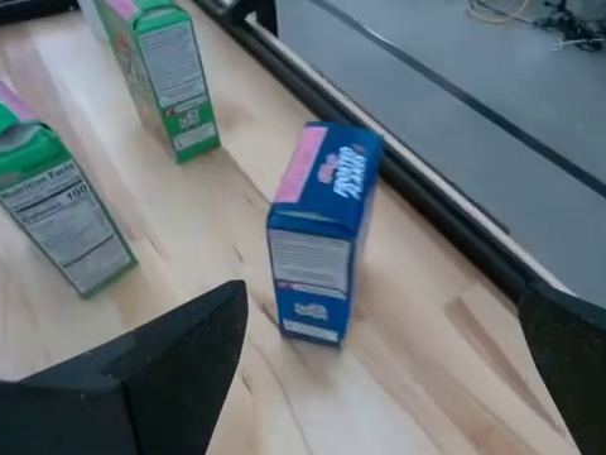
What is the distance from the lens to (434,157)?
1.71 metres

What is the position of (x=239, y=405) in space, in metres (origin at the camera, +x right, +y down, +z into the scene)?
(-0.037, 0.105, 0.246)

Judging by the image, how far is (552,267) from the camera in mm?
1331

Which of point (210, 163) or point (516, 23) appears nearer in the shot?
point (210, 163)

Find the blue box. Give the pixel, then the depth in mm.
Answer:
(322,233), 178 mm

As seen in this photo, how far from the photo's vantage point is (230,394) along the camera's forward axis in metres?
0.25

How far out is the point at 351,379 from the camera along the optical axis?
0.827 ft

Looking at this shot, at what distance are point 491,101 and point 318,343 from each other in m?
2.07

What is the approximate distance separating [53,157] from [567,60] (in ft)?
9.15

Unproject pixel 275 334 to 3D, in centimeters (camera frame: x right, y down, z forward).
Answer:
(-1.7, 7.0, 27.3)

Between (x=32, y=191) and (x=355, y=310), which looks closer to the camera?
(x=32, y=191)

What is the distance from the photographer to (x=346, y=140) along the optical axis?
202mm

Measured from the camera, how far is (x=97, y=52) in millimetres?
489

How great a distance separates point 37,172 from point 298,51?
224.8cm

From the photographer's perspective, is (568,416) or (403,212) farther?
(403,212)

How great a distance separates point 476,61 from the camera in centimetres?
220.9

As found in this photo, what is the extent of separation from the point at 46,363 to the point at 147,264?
84mm

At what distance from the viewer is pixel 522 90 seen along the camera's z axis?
202.9cm
